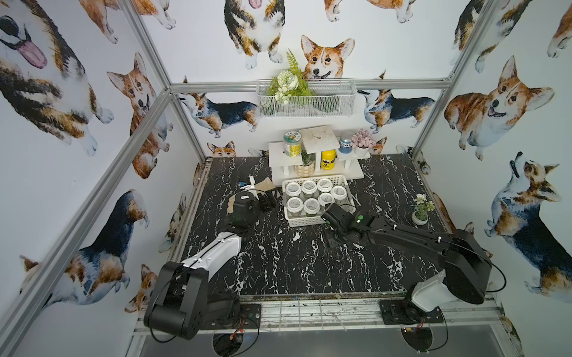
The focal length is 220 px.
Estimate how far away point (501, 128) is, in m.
0.753
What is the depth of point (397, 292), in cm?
81.1
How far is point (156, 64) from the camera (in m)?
0.847
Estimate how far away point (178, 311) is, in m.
0.418
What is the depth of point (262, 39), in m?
0.827
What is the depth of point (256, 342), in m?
0.694
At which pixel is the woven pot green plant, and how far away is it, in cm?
(306, 168), 107.8 cm
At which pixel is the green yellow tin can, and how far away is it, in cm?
(293, 139), 96.7 cm
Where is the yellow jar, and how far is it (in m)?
(328, 156), 1.090 m
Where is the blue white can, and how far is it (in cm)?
(345, 147), 100.1 cm
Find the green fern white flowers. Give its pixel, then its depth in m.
(291, 83), 0.785 m
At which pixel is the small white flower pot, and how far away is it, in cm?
(420, 217), 94.2 cm
